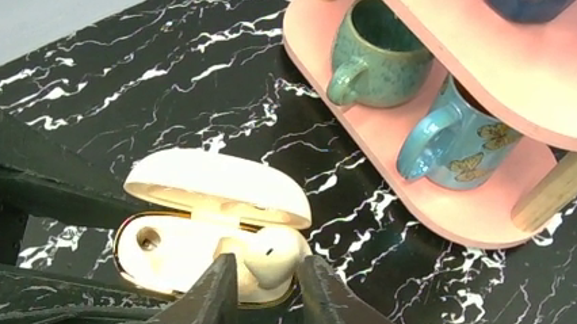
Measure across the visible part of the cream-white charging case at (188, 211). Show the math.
True span ≈ 5.1 cm
Opposite edges: (113, 252), (272, 168)
Span in the image = sqrt((272 - 113)^2 + (252 - 168)^2) = 180 px
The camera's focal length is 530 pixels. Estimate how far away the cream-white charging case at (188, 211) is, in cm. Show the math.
Depth = focal length * true span / span in the image = 530 * 5.1 / 180 = 15.0 cm
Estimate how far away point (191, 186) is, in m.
0.144
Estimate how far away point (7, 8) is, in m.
0.605
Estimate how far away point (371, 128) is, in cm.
56.1
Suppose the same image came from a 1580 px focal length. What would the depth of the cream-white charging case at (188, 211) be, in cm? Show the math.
Depth = focal length * true span / span in the image = 1580 * 5.1 / 180 = 44.8 cm
